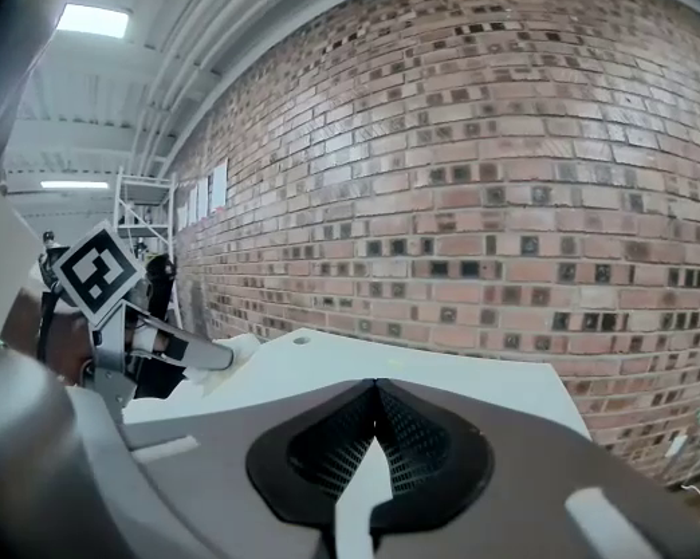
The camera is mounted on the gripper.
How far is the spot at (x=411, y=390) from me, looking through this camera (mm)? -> around 89mm
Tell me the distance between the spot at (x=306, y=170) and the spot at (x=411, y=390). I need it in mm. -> around 785mm
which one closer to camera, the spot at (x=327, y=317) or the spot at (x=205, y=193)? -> the spot at (x=327, y=317)
